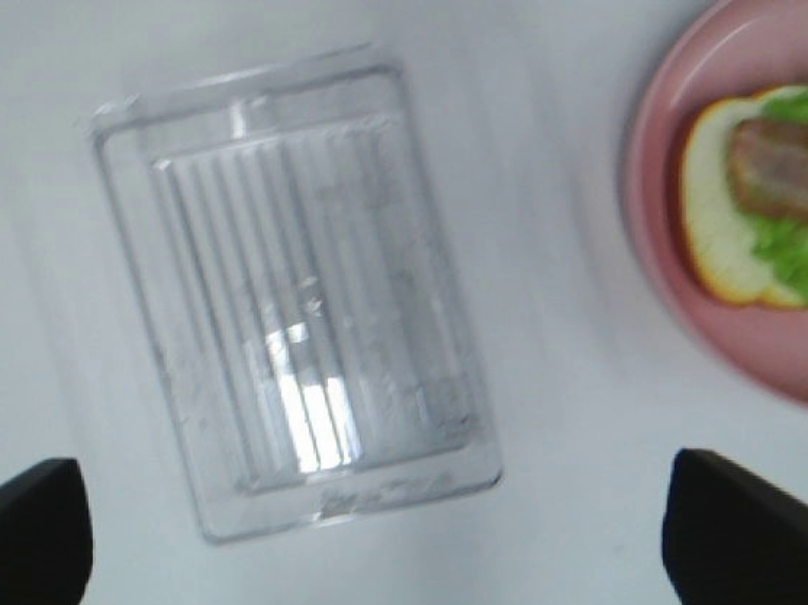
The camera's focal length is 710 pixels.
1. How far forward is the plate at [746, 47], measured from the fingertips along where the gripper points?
10.1in in the pointing direction.
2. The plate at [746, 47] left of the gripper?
No
